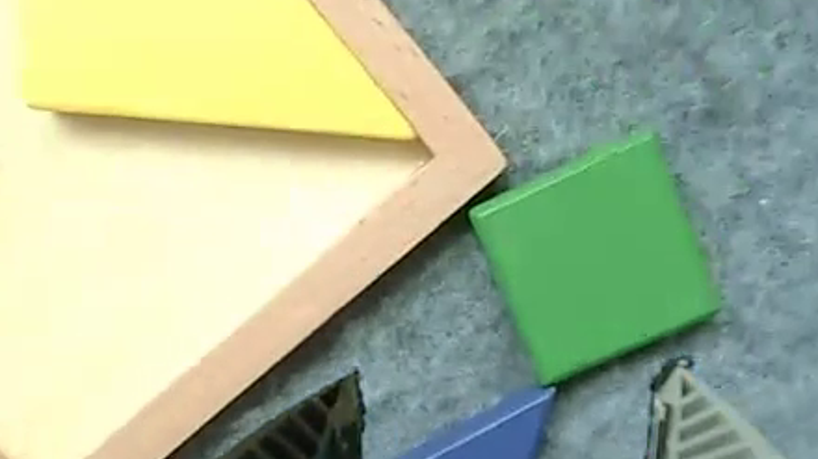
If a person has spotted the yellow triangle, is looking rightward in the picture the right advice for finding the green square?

yes

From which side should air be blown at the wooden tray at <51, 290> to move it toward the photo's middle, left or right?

left

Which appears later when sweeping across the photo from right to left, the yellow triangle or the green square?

the yellow triangle

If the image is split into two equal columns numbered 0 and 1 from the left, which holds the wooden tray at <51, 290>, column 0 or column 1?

column 0

